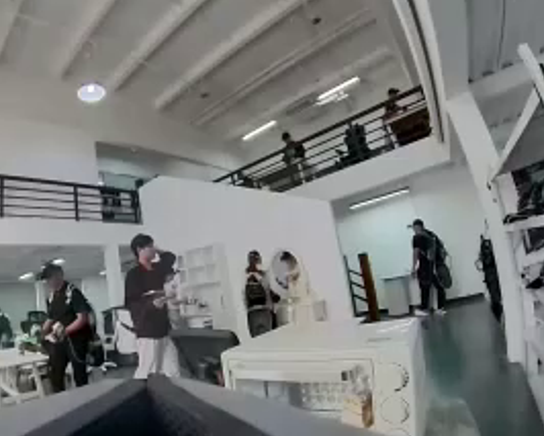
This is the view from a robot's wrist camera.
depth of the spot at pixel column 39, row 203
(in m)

4.33 m

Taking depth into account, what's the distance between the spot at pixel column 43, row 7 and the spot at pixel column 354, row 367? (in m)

6.12 m

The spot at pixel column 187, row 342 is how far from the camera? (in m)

1.50 m

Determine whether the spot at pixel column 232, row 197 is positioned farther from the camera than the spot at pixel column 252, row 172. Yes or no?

no

